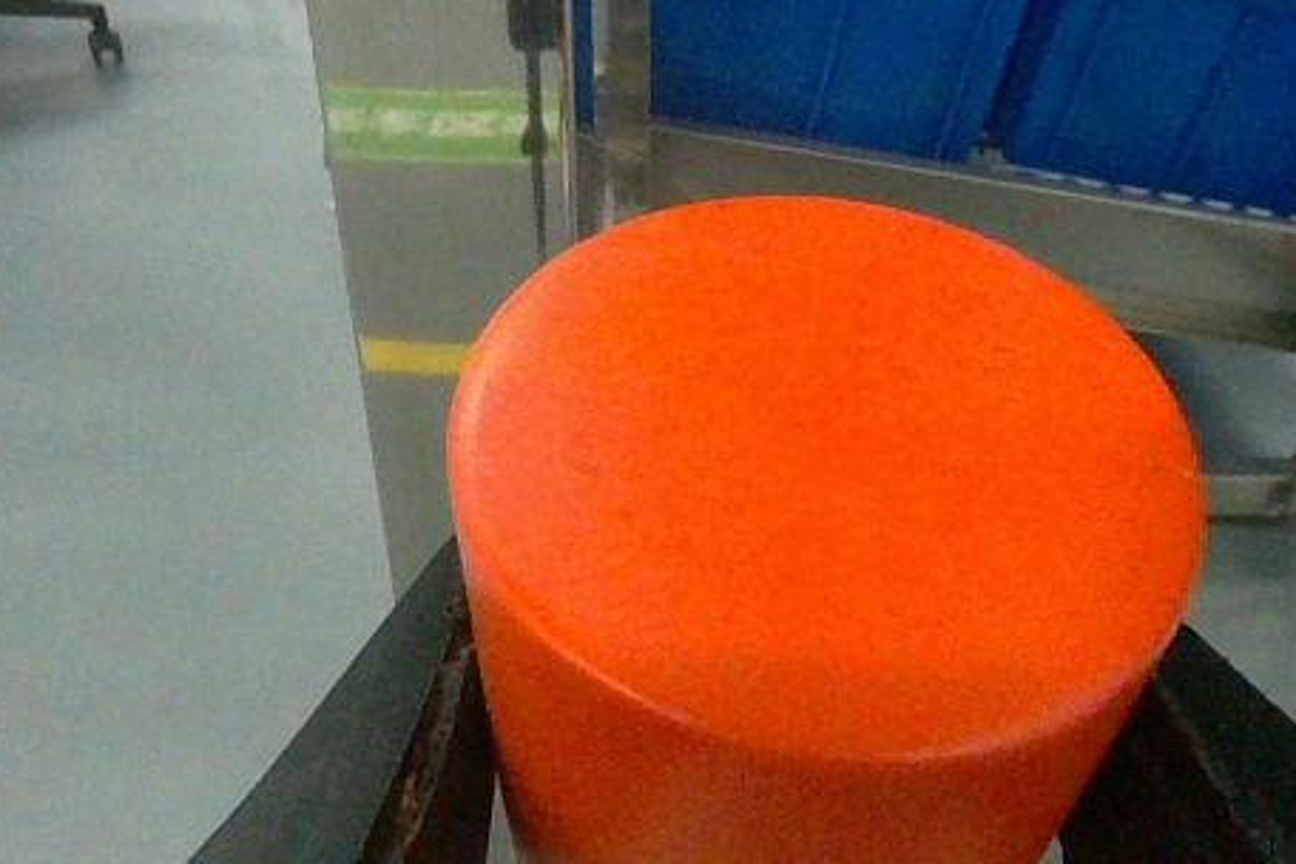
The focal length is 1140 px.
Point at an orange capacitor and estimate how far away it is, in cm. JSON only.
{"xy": [828, 501], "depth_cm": 6.3}
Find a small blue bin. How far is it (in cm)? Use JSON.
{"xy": [1220, 61], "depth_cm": 83.1}
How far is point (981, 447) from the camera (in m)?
0.065
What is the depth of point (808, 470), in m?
0.064
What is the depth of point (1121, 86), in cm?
84.2
